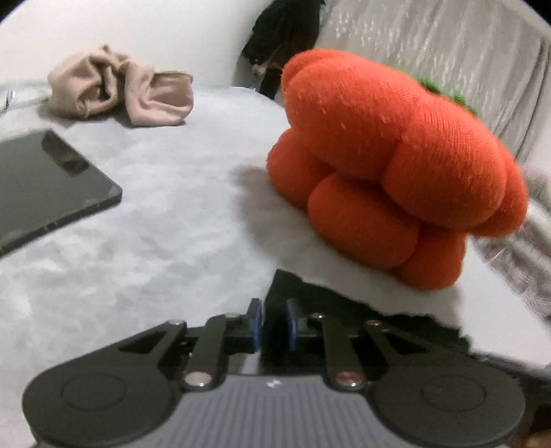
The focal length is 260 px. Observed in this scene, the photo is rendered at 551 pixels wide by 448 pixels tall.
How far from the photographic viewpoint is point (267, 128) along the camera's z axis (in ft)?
2.22

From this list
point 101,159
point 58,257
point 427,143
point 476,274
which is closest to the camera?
point 58,257

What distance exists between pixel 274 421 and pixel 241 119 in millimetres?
727

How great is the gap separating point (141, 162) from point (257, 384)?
30.2 cm

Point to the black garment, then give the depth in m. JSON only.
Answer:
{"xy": [344, 306], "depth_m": 0.208}

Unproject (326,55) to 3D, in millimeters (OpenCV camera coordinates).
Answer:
(59, -211, 231)

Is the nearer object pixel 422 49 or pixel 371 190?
pixel 371 190

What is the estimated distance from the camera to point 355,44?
1611mm

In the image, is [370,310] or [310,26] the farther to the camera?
[310,26]

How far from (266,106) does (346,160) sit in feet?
3.26

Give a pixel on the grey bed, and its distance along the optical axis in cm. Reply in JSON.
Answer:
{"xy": [154, 242], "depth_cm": 19.0}

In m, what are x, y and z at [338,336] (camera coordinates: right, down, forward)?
(0.022, 0.032, 0.084)

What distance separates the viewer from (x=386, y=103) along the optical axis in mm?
165

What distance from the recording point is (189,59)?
4.645 feet

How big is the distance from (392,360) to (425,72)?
7.643 feet

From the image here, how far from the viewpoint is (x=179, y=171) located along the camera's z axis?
29.5 cm

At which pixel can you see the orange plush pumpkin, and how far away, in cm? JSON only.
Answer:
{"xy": [396, 164], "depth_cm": 18.1}

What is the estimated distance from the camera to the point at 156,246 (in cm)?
18.7

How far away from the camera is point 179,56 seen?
4.352ft

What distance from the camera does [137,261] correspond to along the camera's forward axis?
0.551 feet
